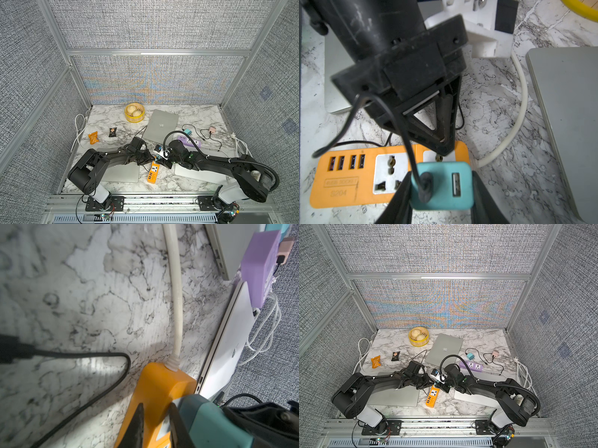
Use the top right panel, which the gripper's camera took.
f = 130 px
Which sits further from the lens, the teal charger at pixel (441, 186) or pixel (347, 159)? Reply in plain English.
In this photo, of pixel (347, 159) and the teal charger at pixel (441, 186), the more distant one is pixel (347, 159).
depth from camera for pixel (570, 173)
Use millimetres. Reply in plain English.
The camera sees pixel (570, 173) at a depth of 155 mm.
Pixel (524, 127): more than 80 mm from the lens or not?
Yes
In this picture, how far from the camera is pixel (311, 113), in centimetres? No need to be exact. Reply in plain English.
Pixel (311, 113) has a depth from the camera of 17 cm.
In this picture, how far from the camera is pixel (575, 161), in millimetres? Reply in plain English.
From where the picture was taken, pixel (575, 161) is about 160 mm away.
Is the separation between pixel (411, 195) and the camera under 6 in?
Yes
